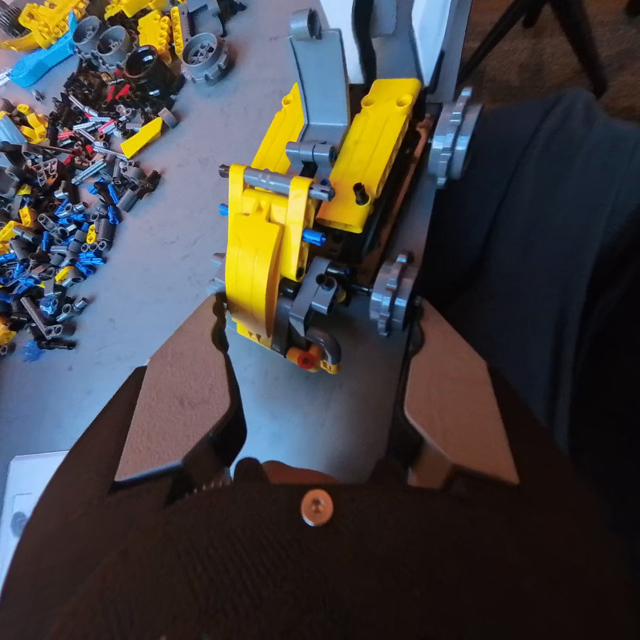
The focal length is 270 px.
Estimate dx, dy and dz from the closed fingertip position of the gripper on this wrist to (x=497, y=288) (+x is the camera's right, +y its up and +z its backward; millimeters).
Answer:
(149, 11, -72)

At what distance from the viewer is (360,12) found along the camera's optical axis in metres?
0.14

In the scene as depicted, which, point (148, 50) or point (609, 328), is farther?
point (148, 50)

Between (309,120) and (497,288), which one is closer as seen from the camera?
(309,120)

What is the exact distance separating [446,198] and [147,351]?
28.8cm

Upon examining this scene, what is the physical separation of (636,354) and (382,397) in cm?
15.2

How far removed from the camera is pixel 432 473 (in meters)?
0.07

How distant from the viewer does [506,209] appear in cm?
23.6

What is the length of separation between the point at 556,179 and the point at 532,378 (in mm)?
168

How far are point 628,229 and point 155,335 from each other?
0.34 metres

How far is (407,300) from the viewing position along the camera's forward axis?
0.354 ft

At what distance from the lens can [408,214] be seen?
5.97 inches

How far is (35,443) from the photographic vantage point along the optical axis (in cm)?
17.5

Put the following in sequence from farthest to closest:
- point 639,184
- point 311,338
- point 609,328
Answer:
point 639,184 > point 609,328 > point 311,338

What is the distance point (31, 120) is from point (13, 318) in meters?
0.19

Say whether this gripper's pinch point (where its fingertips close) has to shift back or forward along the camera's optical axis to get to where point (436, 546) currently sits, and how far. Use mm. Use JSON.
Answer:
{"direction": "back", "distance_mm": 107}

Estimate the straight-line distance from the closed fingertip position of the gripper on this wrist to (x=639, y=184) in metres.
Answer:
0.26

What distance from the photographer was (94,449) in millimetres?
63

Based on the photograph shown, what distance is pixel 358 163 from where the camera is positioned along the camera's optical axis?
4.68 inches

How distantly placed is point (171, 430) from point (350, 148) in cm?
12.9

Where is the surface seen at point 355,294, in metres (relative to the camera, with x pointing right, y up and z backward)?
(0.020, 0.014, -0.149)

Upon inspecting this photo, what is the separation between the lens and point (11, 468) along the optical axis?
0.571 ft

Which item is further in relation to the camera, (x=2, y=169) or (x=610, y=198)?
(x=2, y=169)

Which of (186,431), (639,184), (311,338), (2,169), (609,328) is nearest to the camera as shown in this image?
(186,431)

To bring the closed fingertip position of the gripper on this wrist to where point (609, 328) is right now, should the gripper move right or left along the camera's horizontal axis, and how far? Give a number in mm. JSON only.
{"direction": "right", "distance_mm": 187}

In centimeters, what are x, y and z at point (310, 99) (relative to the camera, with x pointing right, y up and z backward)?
(-0.4, 10.0, -12.1)

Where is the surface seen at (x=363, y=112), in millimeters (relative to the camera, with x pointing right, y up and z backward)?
(20, 96, -124)
